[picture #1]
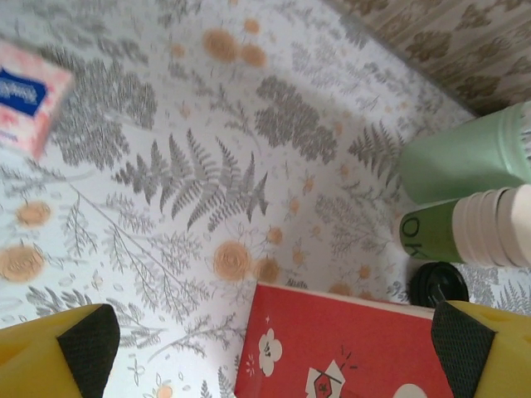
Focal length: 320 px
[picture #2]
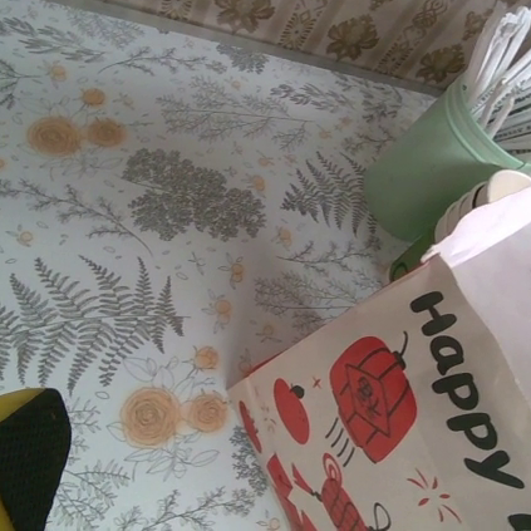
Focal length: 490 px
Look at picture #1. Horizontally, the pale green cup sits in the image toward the right.
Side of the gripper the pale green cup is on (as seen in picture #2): right
